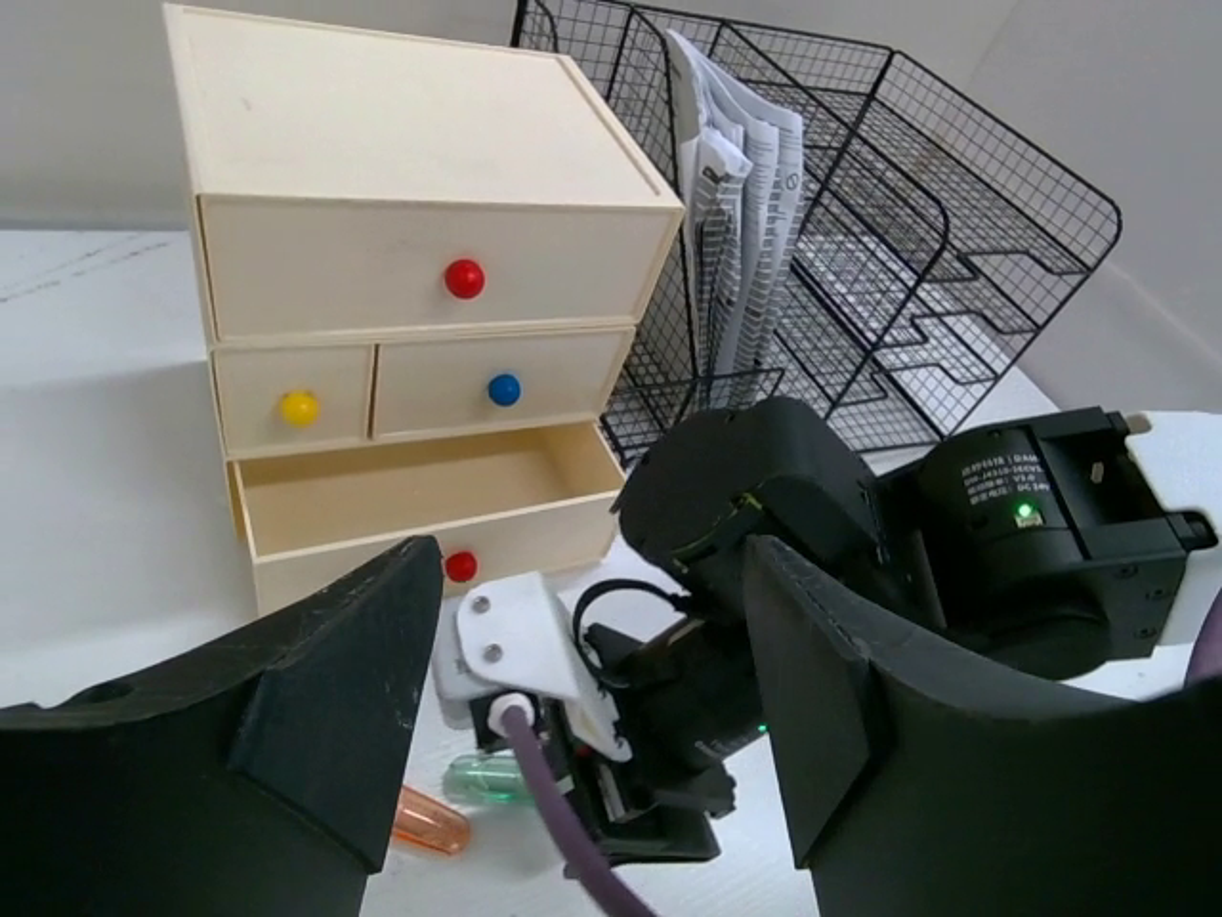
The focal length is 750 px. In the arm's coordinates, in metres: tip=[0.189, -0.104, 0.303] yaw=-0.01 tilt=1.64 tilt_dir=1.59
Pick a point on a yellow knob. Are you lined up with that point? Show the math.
Yellow knob: at (298, 405)
Spot straight below the gripper: (433, 912)
Error right in the picture ≈ -0.113 m
Error up in the picture ≈ 0.194 m
Picture right, in the arm's axes = (cos(yaw), sin(yaw)) = (cos(-0.01), sin(-0.01)) = (1.000, -0.010)
Picture up, in the arm's axes = (-sin(yaw), cos(yaw)) = (0.010, 1.000)
Move = error right × picture right + error up × picture up = -0.113 × (1.000, -0.010) + 0.194 × (0.010, 1.000) = (-0.111, 0.195) m
Goal = tip + move = (0.189, -0.104) + (-0.111, 0.195) = (0.078, 0.091) m
Distance to move = √((-0.111)² + 0.195²) = 0.224 m
Lined up (within 0.02 m)? 0.224 ≥ 0.02, so no
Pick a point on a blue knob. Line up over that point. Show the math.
Blue knob: at (503, 390)
Spot straight below the gripper: (433, 912)
Error right in the picture ≈ -0.012 m (measured parallel to the ground, though from here the point appears right of the landing spot)
Error up in the picture ≈ 0.239 m
Picture right, in the arm's axes = (cos(yaw), sin(yaw)) = (cos(-0.01), sin(-0.01)) = (1.000, -0.010)
Picture up, in the arm's axes = (-sin(yaw), cos(yaw)) = (0.010, 1.000)
Move = error right × picture right + error up × picture up = -0.012 × (1.000, -0.010) + 0.239 × (0.010, 1.000) = (-0.010, 0.239) m
Goal = tip + move = (0.189, -0.104) + (-0.010, 0.239) = (0.179, 0.135) m
Distance to move = √((-0.010)² + 0.239²) = 0.239 m
Lined up already (within 0.02 m)? 0.239 ≥ 0.02, so no
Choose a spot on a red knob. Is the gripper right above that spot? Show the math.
Red knob: at (464, 276)
Spot straight below the gripper: (433, 912)
Error right in the picture ≈ -0.043 m (measured parallel to the ground, though from here the point appears right of the landing spot)
Error up in the picture ≈ 0.222 m
Picture right, in the arm's axes = (cos(yaw), sin(yaw)) = (cos(-0.01), sin(-0.01)) = (1.000, -0.010)
Picture up, in the arm's axes = (-sin(yaw), cos(yaw)) = (0.010, 1.000)
Move = error right × picture right + error up × picture up = -0.043 × (1.000, -0.010) + 0.222 × (0.010, 1.000) = (-0.041, 0.222) m
Goal = tip + move = (0.189, -0.104) + (-0.041, 0.222) = (0.148, 0.118) m
Distance to move = √((-0.041)² + 0.222²) = 0.226 m
Lined up (within 0.02 m)? 0.226 ≥ 0.02, so no
